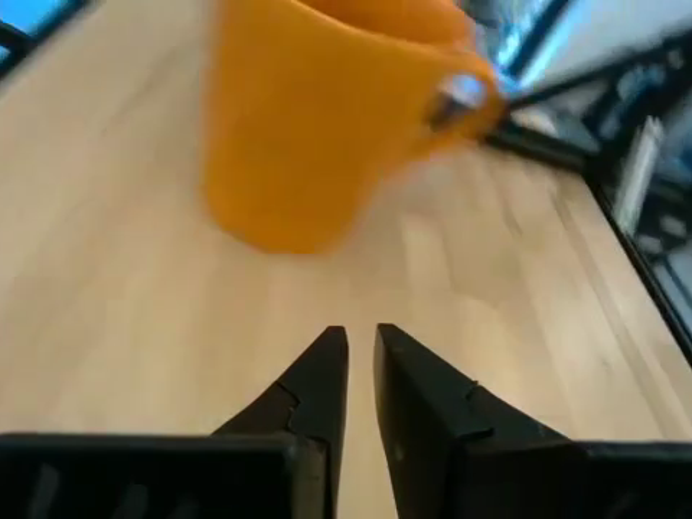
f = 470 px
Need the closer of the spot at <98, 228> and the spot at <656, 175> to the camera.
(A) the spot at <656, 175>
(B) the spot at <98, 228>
B
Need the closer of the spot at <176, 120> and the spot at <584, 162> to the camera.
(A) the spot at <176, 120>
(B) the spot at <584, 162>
A
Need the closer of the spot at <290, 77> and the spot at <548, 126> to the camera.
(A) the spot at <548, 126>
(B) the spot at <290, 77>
B
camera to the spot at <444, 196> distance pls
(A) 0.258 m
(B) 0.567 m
B
